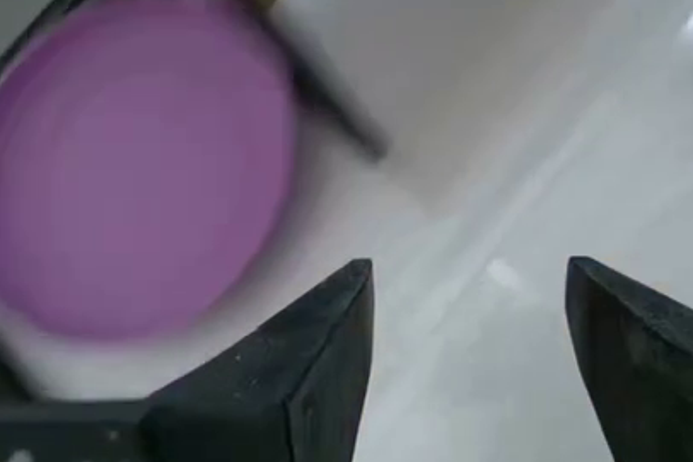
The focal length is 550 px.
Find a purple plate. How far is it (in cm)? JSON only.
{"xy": [128, 154], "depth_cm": 32.0}
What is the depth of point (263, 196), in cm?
29.0
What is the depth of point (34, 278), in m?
0.303
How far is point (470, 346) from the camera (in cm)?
26.1
